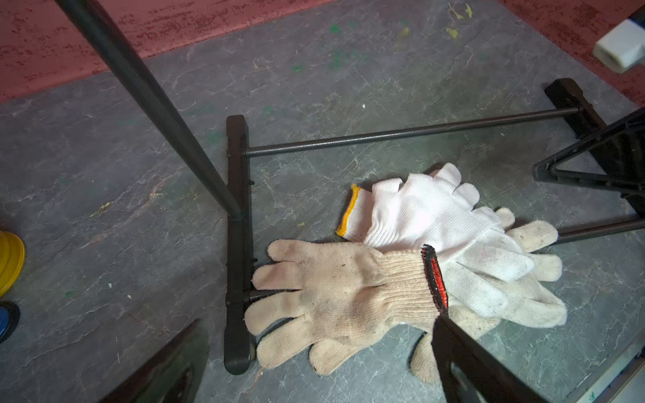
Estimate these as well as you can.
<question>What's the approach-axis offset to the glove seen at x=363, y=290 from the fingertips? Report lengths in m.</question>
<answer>approximately 0.12 meters</answer>
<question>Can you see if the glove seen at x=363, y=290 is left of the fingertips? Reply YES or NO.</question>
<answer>NO</answer>
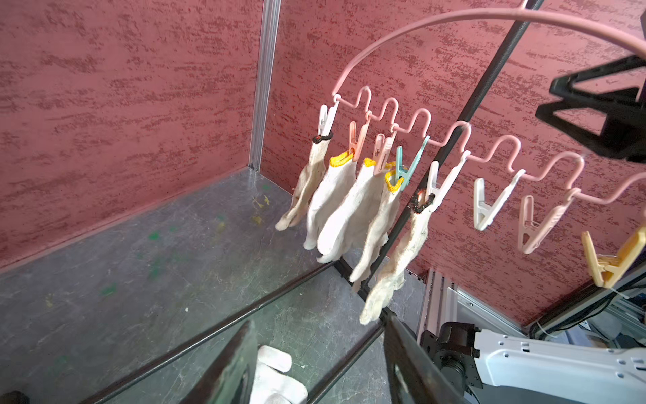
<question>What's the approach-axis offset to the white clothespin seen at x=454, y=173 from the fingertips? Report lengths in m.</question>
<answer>approximately 0.19 meters</answer>
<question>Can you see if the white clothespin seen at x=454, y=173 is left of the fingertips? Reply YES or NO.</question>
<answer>NO</answer>
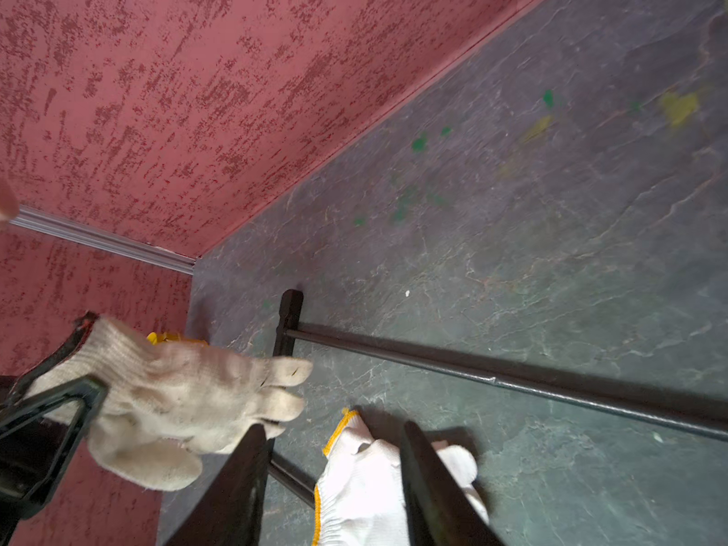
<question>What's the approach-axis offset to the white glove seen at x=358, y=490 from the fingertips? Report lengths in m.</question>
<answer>approximately 0.12 meters</answer>
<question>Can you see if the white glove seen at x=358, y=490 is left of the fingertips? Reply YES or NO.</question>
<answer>NO</answer>
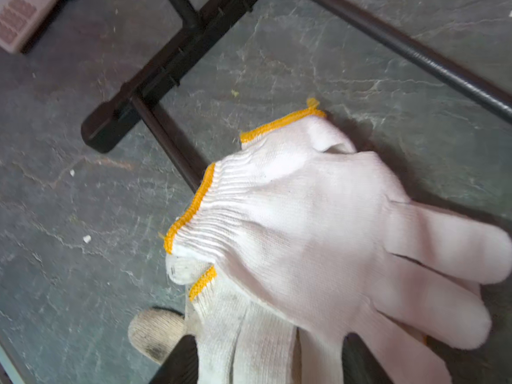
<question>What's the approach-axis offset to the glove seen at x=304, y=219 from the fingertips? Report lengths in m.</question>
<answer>approximately 0.09 meters</answer>
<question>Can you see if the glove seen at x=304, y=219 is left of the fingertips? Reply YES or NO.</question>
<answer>NO</answer>
